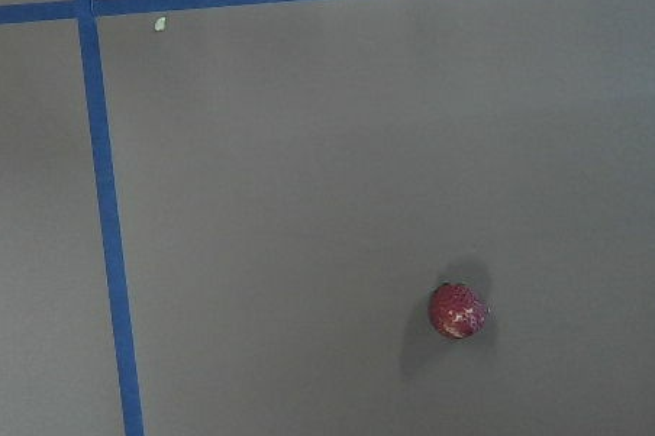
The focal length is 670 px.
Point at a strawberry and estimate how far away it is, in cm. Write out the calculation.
Pixel: (458, 313)
Endpoints: (435, 290), (476, 331)
Apparent size = sqrt((476 - 435)^2 + (331 - 290)^2) = 58 px
Actual size ≈ 3.1 cm
Distance = focal length * actual size / apparent size = 670 * 3.1 / 58 = 35.8 cm
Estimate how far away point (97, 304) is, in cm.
36.4
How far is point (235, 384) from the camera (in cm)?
37.6
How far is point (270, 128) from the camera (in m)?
0.38
